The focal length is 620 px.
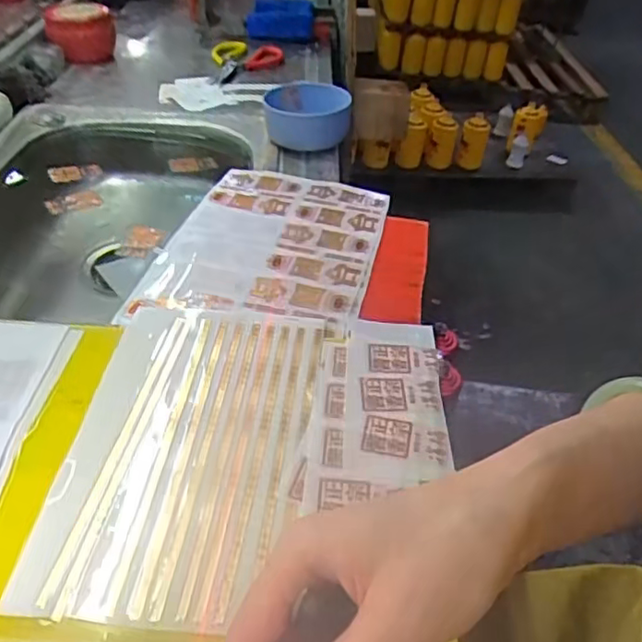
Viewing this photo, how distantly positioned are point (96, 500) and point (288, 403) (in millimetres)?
141

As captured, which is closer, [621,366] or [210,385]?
[210,385]

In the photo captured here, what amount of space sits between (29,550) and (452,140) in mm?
2291

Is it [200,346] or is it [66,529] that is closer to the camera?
[66,529]

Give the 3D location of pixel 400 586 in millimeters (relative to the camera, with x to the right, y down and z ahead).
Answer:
(27, 90, 211)

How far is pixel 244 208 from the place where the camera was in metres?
0.669

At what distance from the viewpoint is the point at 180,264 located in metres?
0.563

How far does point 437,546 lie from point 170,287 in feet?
1.259

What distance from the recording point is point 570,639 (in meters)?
0.429

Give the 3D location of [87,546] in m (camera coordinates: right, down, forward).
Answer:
(-0.134, 0.130, 0.357)

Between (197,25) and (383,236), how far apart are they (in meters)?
0.784

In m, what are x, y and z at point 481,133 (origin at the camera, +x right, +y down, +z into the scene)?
(0.630, -0.735, 2.430)

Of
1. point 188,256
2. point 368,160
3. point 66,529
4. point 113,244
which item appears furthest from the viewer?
point 368,160

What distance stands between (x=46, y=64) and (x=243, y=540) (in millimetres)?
794

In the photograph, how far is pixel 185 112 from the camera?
87.4cm

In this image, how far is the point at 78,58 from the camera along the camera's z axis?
3.363 feet

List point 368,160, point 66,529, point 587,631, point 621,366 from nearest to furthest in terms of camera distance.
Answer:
point 66,529, point 587,631, point 621,366, point 368,160

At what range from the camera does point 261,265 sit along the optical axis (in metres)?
0.581

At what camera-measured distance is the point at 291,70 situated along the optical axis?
109.8 cm

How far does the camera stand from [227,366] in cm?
47.1

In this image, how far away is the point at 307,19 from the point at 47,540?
1.069 meters

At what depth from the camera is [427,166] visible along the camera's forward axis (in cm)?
238.9

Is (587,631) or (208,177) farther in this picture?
(208,177)
